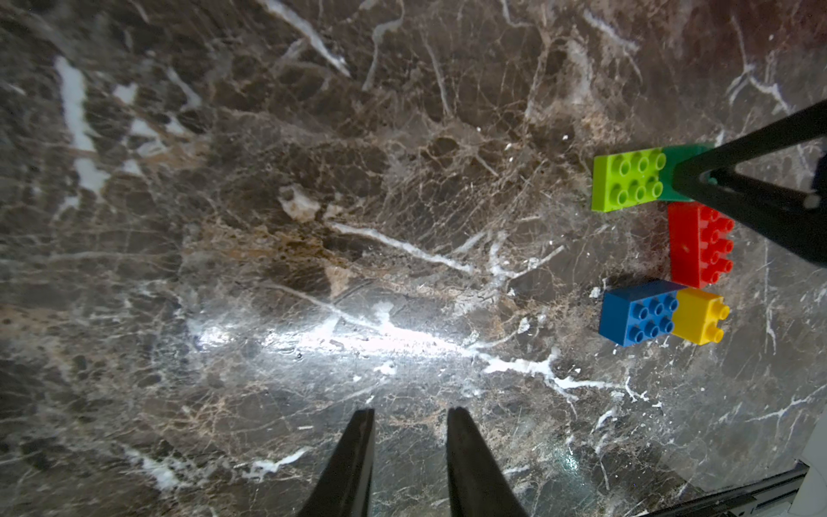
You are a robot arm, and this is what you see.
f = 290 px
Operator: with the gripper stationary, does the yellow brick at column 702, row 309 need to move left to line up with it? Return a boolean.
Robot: true
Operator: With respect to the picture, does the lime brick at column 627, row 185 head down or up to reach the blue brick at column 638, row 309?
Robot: down
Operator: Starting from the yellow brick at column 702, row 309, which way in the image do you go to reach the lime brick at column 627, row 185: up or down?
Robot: up
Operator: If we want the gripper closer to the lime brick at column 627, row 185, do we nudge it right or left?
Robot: right
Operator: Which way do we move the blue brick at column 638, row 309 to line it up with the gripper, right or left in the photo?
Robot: left
